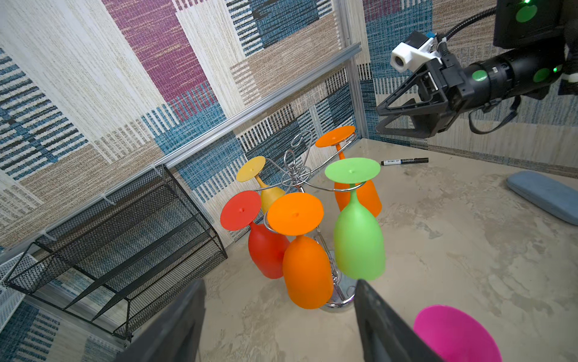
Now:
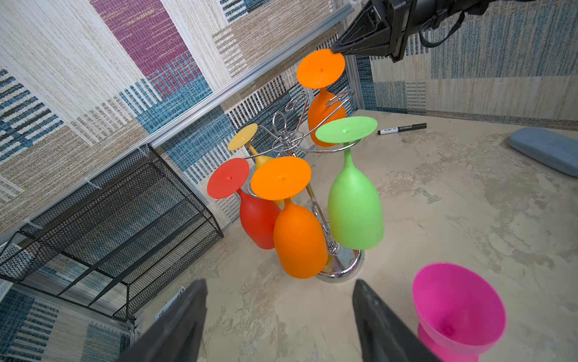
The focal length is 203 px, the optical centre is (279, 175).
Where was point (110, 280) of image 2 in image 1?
[113, 294]
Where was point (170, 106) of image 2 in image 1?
[186, 130]
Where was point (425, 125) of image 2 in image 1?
[427, 159]
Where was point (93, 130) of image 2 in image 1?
[113, 149]
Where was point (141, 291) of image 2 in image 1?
[143, 309]
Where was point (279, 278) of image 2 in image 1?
[281, 305]
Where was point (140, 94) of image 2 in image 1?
[160, 117]
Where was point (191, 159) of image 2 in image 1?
[200, 179]
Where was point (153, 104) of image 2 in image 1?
[171, 127]
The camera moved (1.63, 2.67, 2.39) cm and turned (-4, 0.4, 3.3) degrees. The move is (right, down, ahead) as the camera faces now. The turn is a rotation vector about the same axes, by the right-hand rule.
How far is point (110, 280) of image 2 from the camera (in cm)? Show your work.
Same point in image 1: (113, 294)
Lens distortion: small, but non-square pixels can throw off triangulation
Depth ≈ 59.2 cm
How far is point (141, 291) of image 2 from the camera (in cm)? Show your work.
Same point in image 1: (143, 309)
Lens distortion: small, but non-square pixels can throw off triangulation
Depth ≈ 62.8 cm
